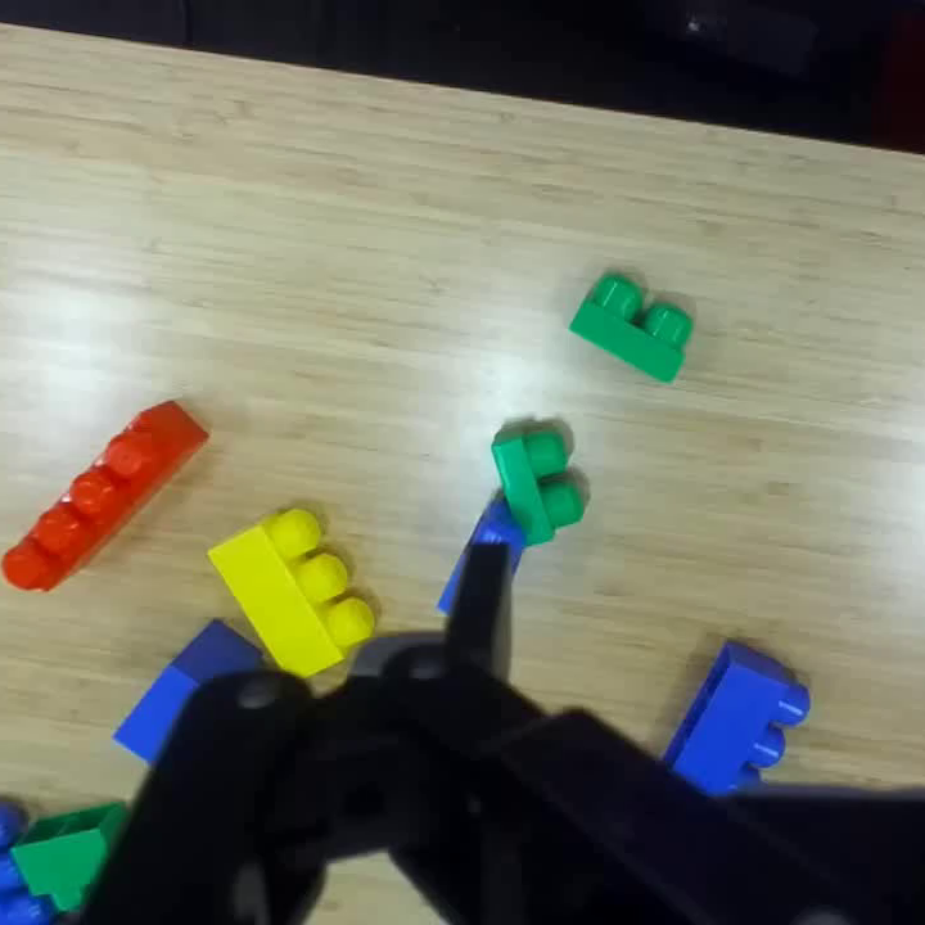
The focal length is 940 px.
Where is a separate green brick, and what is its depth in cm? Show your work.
Position in the image: (632, 328)
Endpoints: (585, 297), (685, 353)
Apparent size = sqrt((685 - 585)^2 + (353 - 297)^2) = 115 px
Real size ≈ 6.1 cm
Distance = focal length * real size / apparent size = 940 * 6.1 / 115 = 49.9 cm
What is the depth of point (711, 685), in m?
0.568
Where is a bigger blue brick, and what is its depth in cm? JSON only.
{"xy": [731, 721], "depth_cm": 55.6}
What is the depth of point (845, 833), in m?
0.091
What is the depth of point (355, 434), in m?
0.556
